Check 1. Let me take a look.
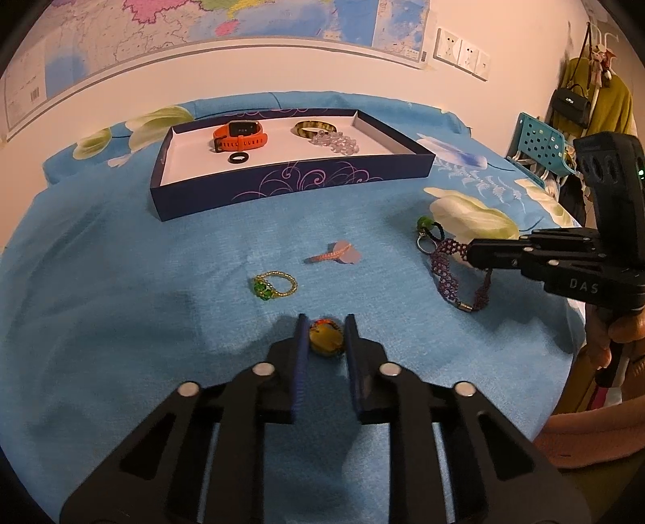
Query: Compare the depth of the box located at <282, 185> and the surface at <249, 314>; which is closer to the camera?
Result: That's the surface at <249, 314>.
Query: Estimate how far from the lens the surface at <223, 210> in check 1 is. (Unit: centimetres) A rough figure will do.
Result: Estimated at 19 cm.
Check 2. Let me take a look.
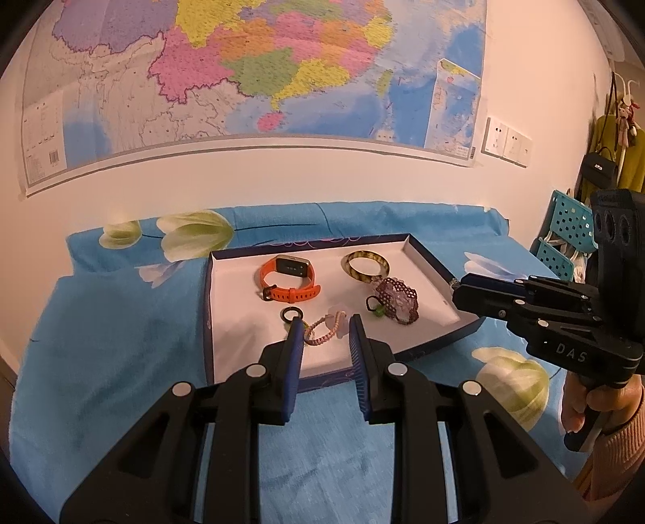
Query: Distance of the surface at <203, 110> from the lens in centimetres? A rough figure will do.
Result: About 27 cm from the camera.
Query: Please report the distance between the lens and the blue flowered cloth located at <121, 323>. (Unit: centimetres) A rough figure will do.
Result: Close to 20 cm.
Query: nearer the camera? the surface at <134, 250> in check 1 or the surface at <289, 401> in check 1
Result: The surface at <289, 401> in check 1 sits closer.
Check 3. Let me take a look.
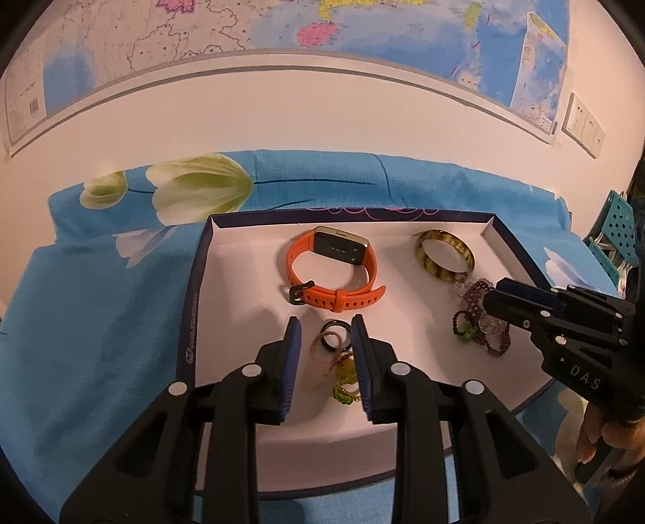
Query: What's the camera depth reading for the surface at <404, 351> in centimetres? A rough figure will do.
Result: 15 cm or so.
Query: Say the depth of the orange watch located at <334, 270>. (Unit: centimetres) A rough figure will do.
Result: 19 cm or so.
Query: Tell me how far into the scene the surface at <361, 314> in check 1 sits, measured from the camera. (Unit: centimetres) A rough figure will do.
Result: About 14 cm.
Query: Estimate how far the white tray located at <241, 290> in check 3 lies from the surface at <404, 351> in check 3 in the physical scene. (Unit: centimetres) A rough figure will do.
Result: Somewhere around 12 cm.
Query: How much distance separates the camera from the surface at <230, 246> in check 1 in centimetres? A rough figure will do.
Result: I'd estimate 16 cm.
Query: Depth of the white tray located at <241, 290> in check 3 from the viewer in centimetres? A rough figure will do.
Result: The camera is 17 cm from the white tray located at <241, 290> in check 3.
